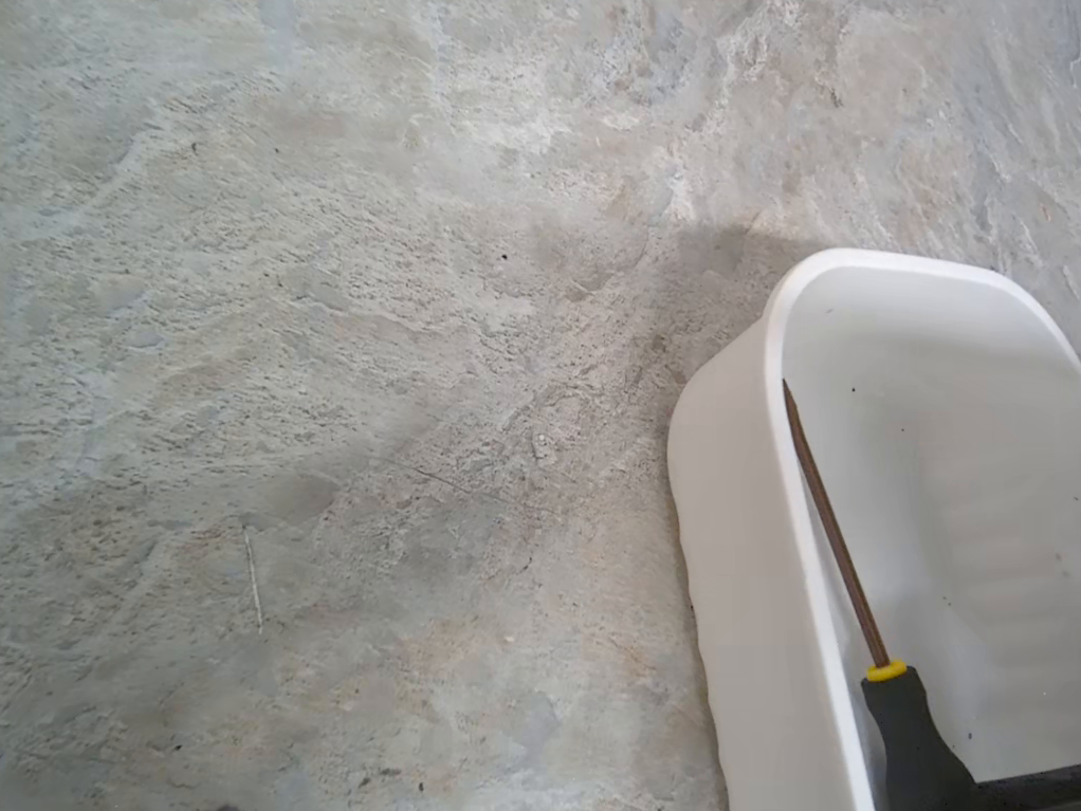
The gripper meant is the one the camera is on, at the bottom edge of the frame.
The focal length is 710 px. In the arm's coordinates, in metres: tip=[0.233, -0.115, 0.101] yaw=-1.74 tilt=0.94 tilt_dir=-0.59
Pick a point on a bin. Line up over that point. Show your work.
Bin: pixel (736, 555)
Where the gripper would land: (406, 757)
Gap right in the image ≈ 0.079 m
Gap up in the image ≈ 0.048 m
Image right, in the arm's axes = (cos(yaw), sin(yaw)) = (cos(-1.74), sin(-1.74)) = (-0.168, -0.986)
Image up, in the arm's axes = (-sin(yaw), cos(yaw)) = (0.986, -0.168)
Move = gap right × image right + gap up × image up = 0.079 × (-0.168, -0.986) + 0.048 × (0.986, -0.168) = (0.034, -0.086) m
Goal = tip + move = (0.233, -0.115) + (0.034, -0.086) = (0.267, -0.201) m
Distance to move = √(0.034² + (-0.086)²) = 0.092 m
Lined up already (within 0.02 m)? 0.092 ≥ 0.02, so no
